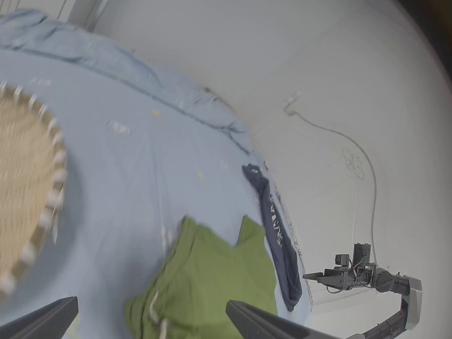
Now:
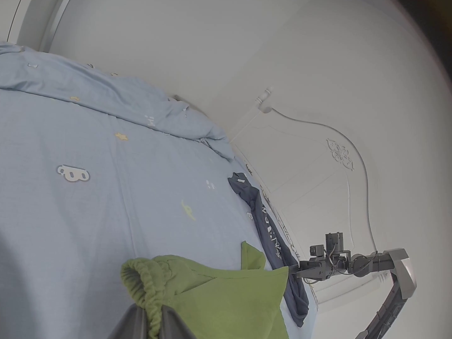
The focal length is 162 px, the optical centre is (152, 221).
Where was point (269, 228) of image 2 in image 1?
[273, 217]
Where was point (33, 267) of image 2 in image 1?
[89, 174]
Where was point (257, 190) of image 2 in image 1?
[267, 180]
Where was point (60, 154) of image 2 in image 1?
[111, 114]
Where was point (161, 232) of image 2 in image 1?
[178, 182]
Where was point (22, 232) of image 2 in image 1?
[84, 153]
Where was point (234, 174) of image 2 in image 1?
[249, 165]
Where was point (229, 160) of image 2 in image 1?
[247, 152]
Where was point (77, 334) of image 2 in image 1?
[110, 222]
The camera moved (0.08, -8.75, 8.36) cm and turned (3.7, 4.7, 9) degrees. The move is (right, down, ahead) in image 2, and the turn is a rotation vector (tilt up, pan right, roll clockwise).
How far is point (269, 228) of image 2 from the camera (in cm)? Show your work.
Match in image 1: (273, 217)
Lens distortion: too large to triangulate
Depth by eye ~ 57.8 cm
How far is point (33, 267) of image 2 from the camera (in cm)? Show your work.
Match in image 1: (89, 174)
Lens distortion: too large to triangulate
Depth by eye ~ 14.3 cm
